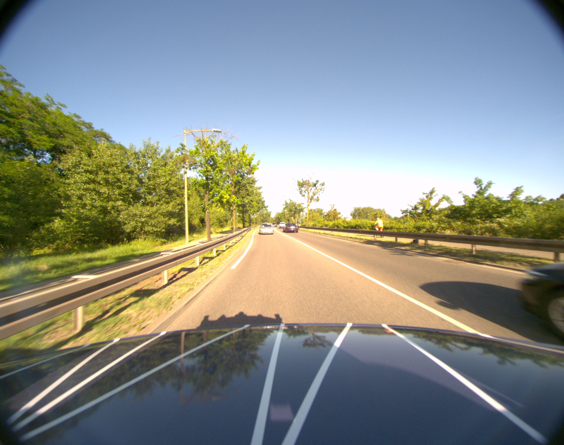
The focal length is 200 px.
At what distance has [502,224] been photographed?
10219mm

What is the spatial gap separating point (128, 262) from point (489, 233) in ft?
57.2

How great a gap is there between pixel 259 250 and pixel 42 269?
825 centimetres

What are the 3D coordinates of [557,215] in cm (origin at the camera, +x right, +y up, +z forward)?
(1154, 41, 834)

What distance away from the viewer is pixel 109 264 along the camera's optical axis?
769cm

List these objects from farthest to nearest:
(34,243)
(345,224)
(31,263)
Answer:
1. (345,224)
2. (34,243)
3. (31,263)

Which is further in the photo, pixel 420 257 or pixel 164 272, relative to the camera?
pixel 420 257

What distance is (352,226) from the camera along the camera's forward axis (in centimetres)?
2487

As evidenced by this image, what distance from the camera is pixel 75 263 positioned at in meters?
7.44

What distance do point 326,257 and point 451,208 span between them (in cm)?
1216

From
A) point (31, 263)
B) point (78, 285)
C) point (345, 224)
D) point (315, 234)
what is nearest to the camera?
point (78, 285)

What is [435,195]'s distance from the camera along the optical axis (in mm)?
17065

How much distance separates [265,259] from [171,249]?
23.0ft

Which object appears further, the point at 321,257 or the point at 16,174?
the point at 16,174

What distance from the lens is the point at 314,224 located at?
4252 centimetres

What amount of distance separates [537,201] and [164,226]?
21.4m

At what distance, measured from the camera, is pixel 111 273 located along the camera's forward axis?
648cm

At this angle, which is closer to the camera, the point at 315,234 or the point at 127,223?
the point at 127,223

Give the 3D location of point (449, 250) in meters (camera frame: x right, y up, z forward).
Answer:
(7.59, -1.19, 9.01)

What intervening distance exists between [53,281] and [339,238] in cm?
1633

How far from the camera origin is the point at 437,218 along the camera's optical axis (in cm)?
1457

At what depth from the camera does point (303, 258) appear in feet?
28.5

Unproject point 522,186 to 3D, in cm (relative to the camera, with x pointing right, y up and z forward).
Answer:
(1275, 200, 1054)
